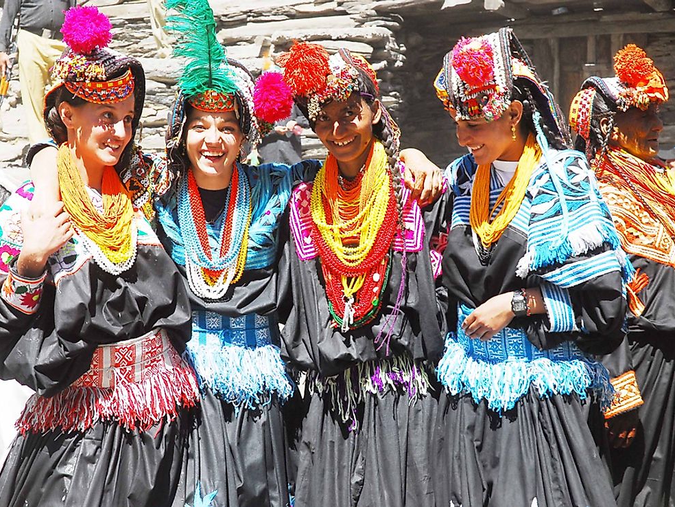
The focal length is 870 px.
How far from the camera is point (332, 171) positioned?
3578 millimetres

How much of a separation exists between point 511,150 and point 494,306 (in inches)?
24.2

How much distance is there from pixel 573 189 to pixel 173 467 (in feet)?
5.96

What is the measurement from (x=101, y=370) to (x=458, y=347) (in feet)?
4.47

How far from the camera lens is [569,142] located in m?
3.34

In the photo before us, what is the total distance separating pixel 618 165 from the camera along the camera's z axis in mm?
4058

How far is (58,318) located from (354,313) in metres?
1.12

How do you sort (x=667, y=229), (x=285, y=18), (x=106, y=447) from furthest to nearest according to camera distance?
(x=285, y=18) → (x=667, y=229) → (x=106, y=447)

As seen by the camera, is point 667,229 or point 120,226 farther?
point 667,229

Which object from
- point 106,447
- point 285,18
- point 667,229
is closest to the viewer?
point 106,447

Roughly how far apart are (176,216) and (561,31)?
753 cm

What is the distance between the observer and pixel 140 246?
10.5 feet

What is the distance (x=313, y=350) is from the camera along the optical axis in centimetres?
346

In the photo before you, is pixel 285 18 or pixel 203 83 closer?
pixel 203 83

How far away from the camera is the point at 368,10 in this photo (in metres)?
9.71

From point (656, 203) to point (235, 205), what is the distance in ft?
6.48

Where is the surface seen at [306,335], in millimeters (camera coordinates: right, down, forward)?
(-126, 332, 3509)

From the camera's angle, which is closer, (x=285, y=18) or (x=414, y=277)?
(x=414, y=277)

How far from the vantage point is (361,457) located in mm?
3443

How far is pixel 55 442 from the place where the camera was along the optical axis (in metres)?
3.14

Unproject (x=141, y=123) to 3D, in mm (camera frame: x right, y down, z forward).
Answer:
(-2296, -1524, 10163)

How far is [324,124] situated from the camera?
3465 mm

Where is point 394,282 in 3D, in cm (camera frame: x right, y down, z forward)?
(23, 12, 348)
